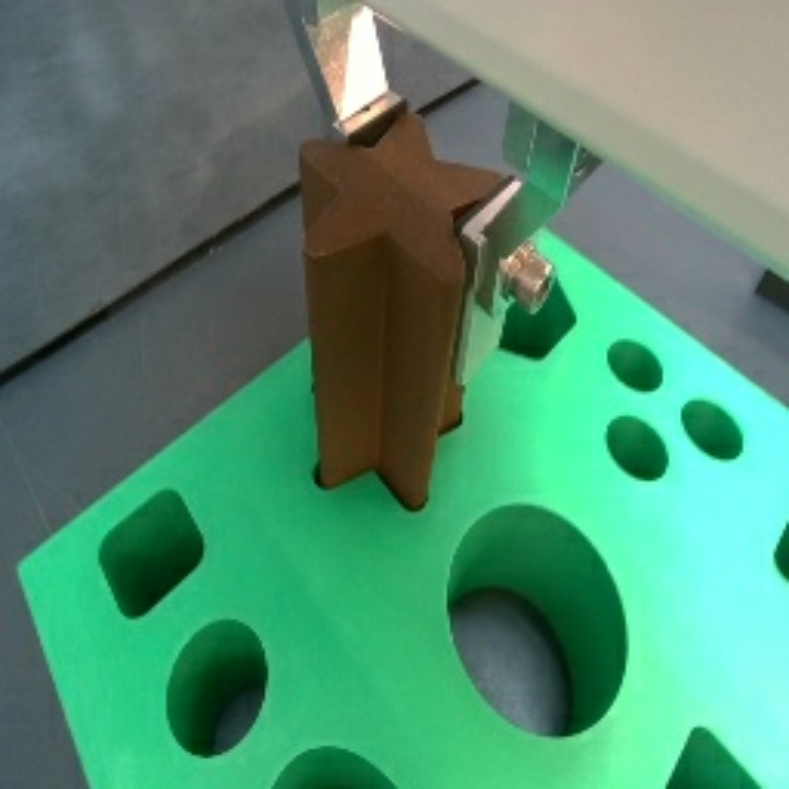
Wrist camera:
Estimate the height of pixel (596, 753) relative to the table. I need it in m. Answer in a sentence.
It's 0.048m up.

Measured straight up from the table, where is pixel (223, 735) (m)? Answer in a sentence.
Its height is 0.000m.

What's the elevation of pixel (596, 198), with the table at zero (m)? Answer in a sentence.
It's 0.000m up.

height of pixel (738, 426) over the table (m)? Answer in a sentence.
It's 0.048m up.

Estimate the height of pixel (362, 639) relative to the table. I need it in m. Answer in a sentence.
It's 0.048m up.

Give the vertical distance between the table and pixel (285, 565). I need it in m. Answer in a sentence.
Its height is 0.049m.

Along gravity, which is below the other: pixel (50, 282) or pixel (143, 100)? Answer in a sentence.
Pixel (50, 282) is lower.

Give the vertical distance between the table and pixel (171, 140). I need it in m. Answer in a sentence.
It's 0.043m up.

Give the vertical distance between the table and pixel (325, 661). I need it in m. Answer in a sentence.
It's 0.048m up.

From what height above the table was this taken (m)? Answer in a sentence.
It's 0.184m up.

